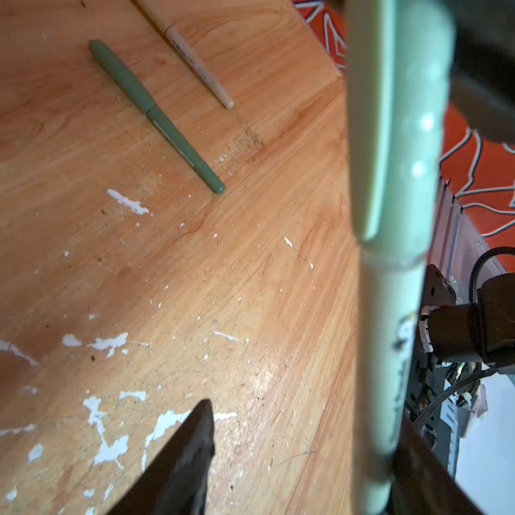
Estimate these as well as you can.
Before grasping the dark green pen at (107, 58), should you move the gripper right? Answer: no
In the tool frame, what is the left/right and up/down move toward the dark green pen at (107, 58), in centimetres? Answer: left 13.9 cm and up 11.0 cm
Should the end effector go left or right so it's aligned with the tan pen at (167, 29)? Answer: left
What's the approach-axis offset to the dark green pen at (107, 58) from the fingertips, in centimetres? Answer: 19.9 cm
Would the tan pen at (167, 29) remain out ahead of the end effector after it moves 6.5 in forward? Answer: yes
